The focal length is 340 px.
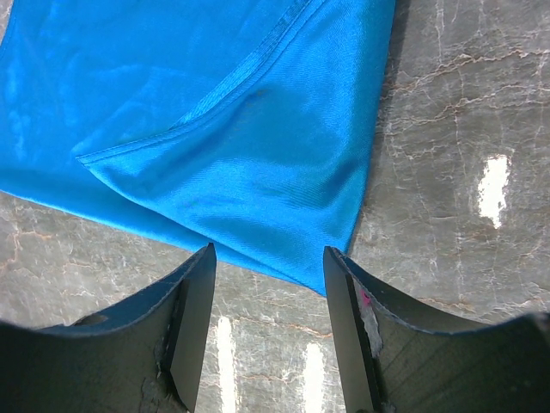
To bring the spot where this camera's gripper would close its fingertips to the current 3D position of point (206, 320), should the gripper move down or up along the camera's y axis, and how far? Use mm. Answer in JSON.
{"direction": "down", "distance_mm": 22}

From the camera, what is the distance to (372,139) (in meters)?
0.173

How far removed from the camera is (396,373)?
64mm

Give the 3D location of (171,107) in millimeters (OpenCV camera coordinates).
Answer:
(-71, -69, 233)

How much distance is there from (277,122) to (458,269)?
12.6 cm

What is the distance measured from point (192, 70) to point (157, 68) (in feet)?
0.099

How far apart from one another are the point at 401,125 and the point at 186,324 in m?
0.140

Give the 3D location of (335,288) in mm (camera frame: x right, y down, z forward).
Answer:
(23, 29, 122)

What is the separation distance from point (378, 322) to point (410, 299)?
0.018m

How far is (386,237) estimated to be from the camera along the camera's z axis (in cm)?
19.0

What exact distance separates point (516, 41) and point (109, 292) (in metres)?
0.360

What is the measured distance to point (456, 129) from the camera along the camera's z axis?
16.1 cm

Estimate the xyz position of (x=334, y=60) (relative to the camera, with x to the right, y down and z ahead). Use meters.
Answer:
(0.029, -0.070, 0.159)

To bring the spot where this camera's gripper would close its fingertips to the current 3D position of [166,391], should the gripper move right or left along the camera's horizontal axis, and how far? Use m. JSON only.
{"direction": "left", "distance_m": 0.024}

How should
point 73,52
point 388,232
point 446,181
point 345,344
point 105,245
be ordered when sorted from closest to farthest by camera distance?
point 345,344 < point 446,181 < point 388,232 < point 73,52 < point 105,245

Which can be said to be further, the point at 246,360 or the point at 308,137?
the point at 246,360

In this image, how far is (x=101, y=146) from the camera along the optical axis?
27.7 centimetres

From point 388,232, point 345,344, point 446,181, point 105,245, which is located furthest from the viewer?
point 105,245

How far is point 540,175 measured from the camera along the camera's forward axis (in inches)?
5.91

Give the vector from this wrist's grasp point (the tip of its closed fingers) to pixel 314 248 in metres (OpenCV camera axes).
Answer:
(0.026, 0.003, 0.050)

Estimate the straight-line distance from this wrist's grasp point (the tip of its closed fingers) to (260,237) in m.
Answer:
0.061

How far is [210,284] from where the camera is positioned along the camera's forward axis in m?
0.138

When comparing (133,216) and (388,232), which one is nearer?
(388,232)

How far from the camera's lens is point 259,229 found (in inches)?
8.22

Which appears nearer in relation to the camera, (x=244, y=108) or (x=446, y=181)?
(x=446, y=181)

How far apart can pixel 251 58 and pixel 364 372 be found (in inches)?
6.82

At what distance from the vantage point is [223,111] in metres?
0.212
